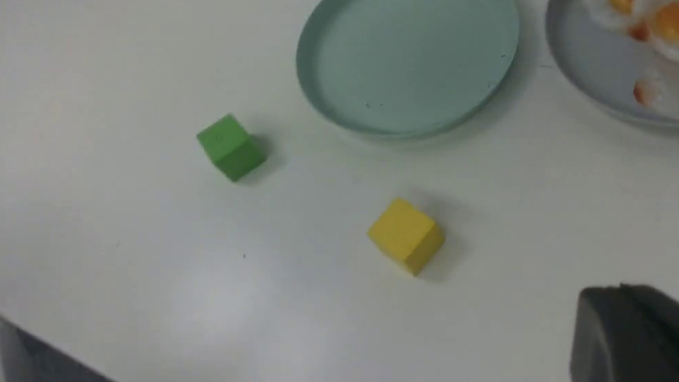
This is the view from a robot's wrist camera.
Give me the difference in range between point (x=275, y=65) and point (x=520, y=62), the first being farther.
8cm.
How far is point (x=571, y=66) from me, looking through this camera?
47cm.
Looking at this photo, is point (x=453, y=216) farther from the camera than point (x=134, y=206)?
No.
Given 26cm, is point (x=43, y=326) nearer the camera than that?
No.
